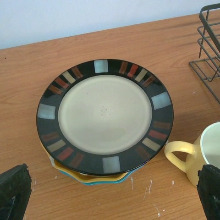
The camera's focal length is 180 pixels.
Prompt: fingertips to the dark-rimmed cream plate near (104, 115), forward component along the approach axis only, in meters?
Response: 0.205

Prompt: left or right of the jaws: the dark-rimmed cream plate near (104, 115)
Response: left

